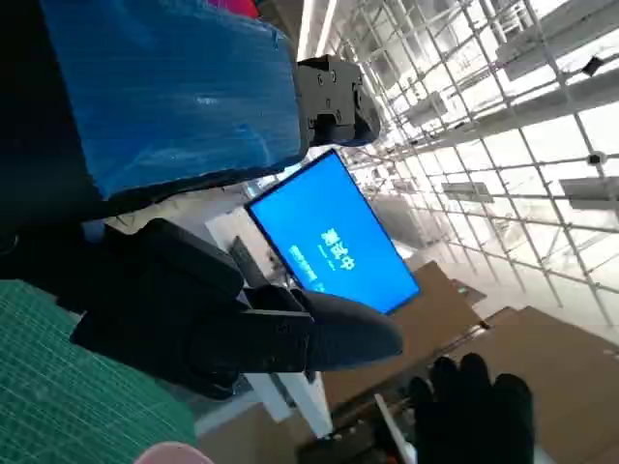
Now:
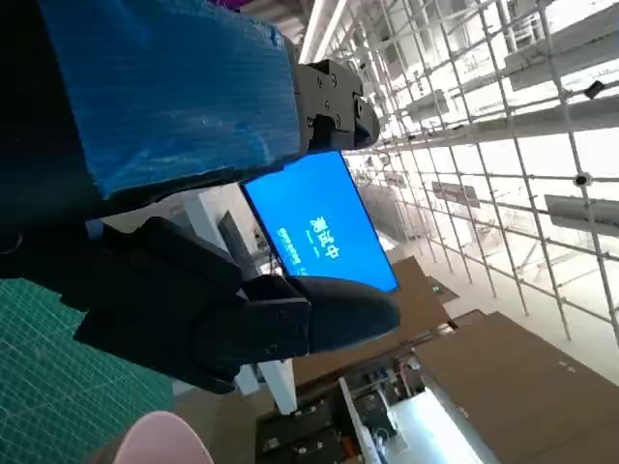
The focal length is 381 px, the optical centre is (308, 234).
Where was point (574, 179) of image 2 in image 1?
[586, 159]
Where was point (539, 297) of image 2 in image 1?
[570, 285]
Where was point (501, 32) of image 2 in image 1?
[488, 26]
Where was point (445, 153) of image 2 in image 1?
[450, 153]
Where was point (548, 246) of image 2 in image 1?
[572, 231]
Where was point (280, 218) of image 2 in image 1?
[291, 236]
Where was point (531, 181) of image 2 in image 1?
[542, 168]
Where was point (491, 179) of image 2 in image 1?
[501, 172]
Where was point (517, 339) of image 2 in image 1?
[555, 332]
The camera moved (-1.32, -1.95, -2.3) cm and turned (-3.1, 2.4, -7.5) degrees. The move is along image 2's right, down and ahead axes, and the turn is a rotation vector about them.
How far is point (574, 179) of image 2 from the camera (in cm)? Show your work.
Match in image 1: (586, 159)
Lens distortion: small
With the camera's turn undone = (586, 159) rotated by (3.1, -2.4, 7.5) degrees = (573, 175)
Shift in y = 175 − 179 = -4 px, too small to triangulate
Estimated depth ≈ 257.3 cm
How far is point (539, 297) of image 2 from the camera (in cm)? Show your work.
Match in image 1: (570, 285)
Lens distortion: small
With the camera's turn undone = (570, 285) rotated by (3.1, -2.4, 7.5) degrees = (538, 295)
Shift in y = 295 − 297 = -2 px, too small to triangulate
Estimated depth ≈ 368.9 cm
